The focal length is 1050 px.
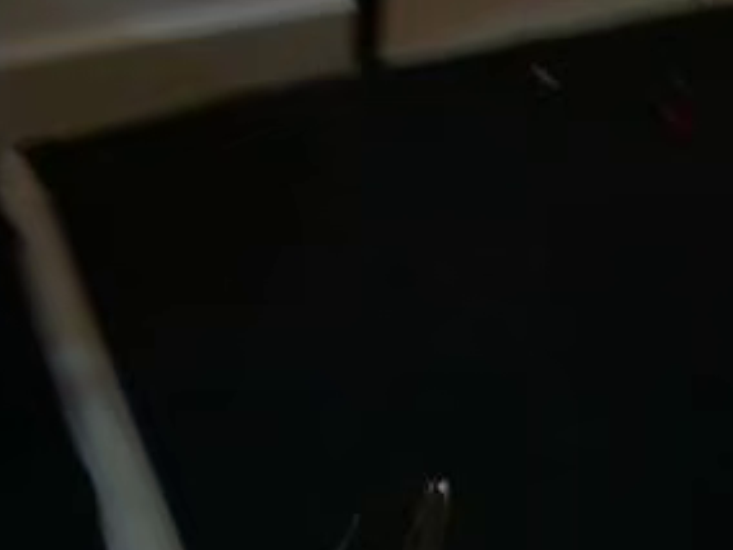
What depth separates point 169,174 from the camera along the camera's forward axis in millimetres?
1002

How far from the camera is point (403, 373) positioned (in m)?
0.903

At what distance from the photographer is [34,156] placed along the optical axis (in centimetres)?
100.3

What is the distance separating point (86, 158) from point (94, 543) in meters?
0.362

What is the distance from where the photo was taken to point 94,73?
1005 mm

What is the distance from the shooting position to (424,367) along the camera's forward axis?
2.972 ft

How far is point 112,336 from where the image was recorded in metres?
0.911

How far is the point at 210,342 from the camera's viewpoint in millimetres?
913

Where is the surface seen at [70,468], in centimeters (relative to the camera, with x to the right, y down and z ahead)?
(-22.9, 15.3, 85.1)

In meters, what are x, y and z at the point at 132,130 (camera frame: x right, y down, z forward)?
(-0.213, -0.133, 1.029)

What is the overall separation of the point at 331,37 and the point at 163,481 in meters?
0.480

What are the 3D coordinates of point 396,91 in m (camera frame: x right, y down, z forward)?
(0.033, -0.186, 1.089)

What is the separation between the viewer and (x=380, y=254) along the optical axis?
3.179ft

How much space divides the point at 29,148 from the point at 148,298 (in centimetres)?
19.2

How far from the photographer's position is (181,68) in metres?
1.035
